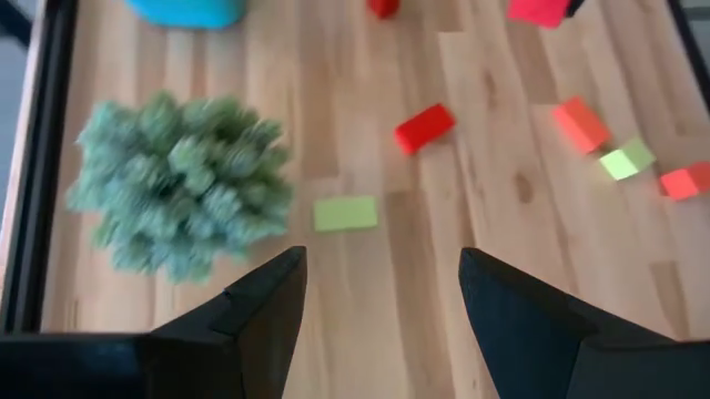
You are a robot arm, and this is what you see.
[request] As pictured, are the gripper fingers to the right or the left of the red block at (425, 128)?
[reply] left
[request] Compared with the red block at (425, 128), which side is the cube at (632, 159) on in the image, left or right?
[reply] right
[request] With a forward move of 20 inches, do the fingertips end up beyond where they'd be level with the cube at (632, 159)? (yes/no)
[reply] yes
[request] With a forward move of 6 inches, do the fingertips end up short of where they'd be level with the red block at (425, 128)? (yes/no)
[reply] yes
